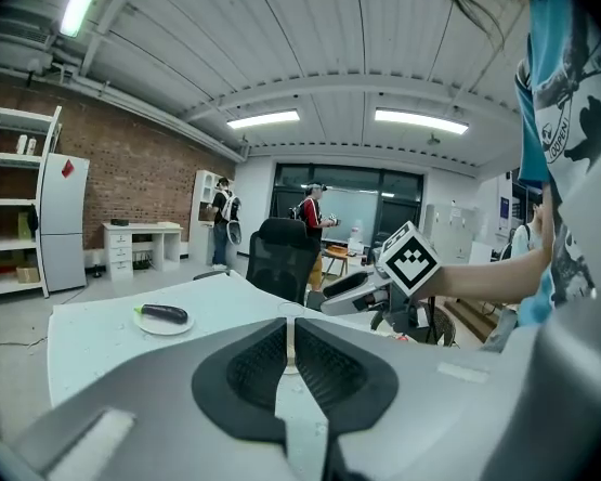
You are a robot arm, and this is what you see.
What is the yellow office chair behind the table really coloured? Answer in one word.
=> Black
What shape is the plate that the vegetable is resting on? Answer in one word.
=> Round
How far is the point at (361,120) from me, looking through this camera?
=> 2.25 m
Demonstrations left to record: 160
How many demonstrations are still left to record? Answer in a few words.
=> 160 demonstrations
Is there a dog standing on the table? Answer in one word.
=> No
